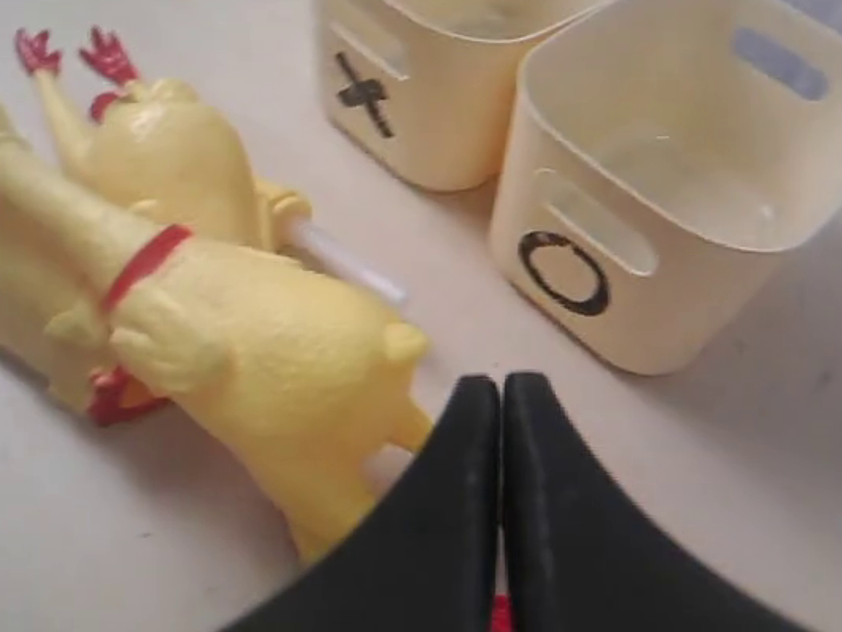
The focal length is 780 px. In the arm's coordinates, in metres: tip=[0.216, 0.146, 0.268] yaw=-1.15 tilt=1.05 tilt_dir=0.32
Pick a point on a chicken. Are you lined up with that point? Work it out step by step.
Chicken: at (269, 352)
Where the gripper would land if lowered straight down: below the image
Error right in the image ≈ -0.056 m
Error up in the image ≈ 0.096 m
Image right, in the arm's axes = (cos(yaw), sin(yaw)) = (cos(-1.15), sin(-1.15)) = (0.408, -0.913)
Image up, in the arm's axes = (-sin(yaw), cos(yaw)) = (0.913, 0.408)
Move = error right * image right + error up * image up = -0.056 * (0.408, -0.913) + 0.096 * (0.913, 0.408) = (0.065, 0.090) m
Goal = tip + move = (0.216, 0.146) + (0.065, 0.090) = (0.281, 0.236) m
Distance to move = sqrt(0.065^2 + 0.090^2) = 0.111 m
Lined up (within 0.02 m)? 0.111 >= 0.02, so no
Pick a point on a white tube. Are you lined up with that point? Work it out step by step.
White tube: at (339, 260)
Where the gripper would land if lowered straight down: below the image
Error right in the image ≈ -0.043 m
Error up in the image ≈ 0.237 m
Image right, in the arm's axes = (cos(yaw), sin(yaw)) = (cos(-1.15), sin(-1.15)) = (0.408, -0.913)
Image up, in the arm's axes = (-sin(yaw), cos(yaw)) = (0.913, 0.408)
Move = error right * image right + error up * image up = -0.043 * (0.408, -0.913) + 0.237 * (0.913, 0.408) = (0.199, 0.136) m
Goal = tip + move = (0.216, 0.146) + (0.199, 0.136) = (0.415, 0.282) m
Distance to move = sqrt(0.199^2 + 0.136^2) = 0.241 m
Lined up (within 0.02 m)? 0.241 >= 0.02, so no
